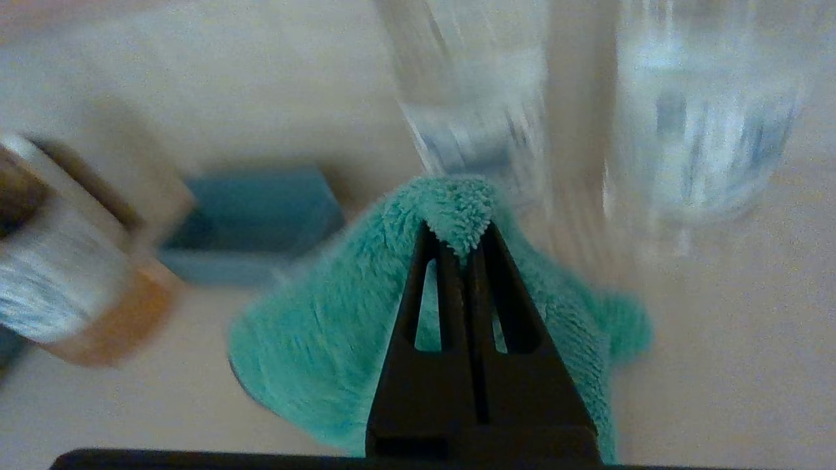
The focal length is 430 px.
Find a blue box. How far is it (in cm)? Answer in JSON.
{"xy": [251, 221], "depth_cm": 28.0}
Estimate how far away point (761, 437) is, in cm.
14.3
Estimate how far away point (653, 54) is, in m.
0.140
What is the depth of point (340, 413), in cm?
15.2
